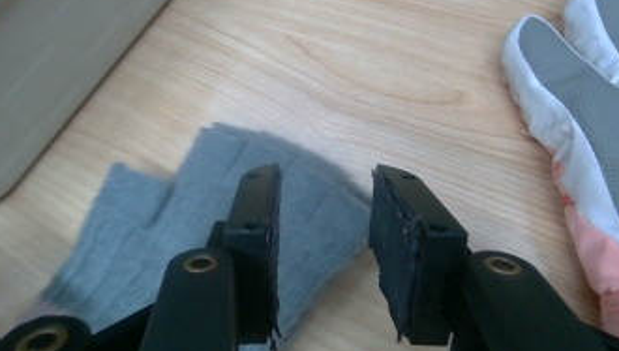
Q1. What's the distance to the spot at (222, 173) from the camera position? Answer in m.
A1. 0.184 m.

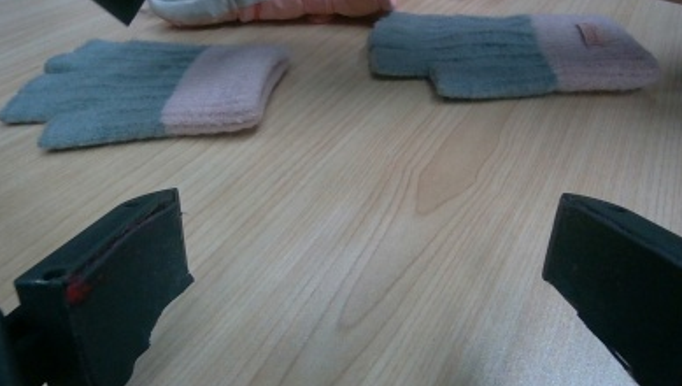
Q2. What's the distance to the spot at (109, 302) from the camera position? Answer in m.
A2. 0.064 m.

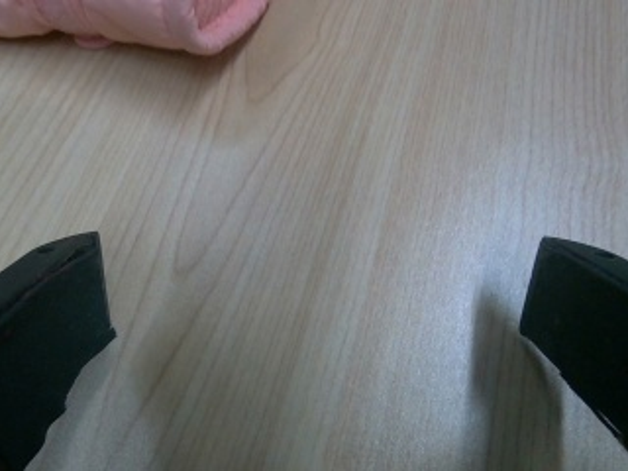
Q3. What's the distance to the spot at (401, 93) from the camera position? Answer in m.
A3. 0.134 m.

